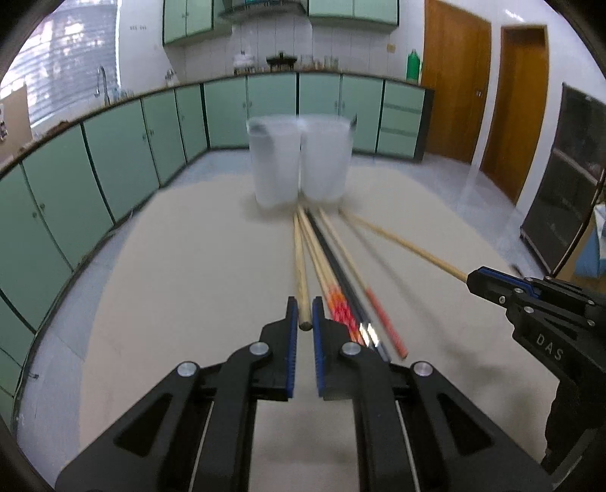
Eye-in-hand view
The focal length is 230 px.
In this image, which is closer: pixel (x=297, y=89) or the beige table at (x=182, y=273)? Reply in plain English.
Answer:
Going with the beige table at (x=182, y=273).
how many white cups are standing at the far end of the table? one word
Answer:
Two
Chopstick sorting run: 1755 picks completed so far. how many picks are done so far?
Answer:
1755 picks
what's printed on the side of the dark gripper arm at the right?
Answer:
DAS in white letters
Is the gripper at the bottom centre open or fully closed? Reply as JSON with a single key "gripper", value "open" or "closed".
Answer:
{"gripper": "open"}
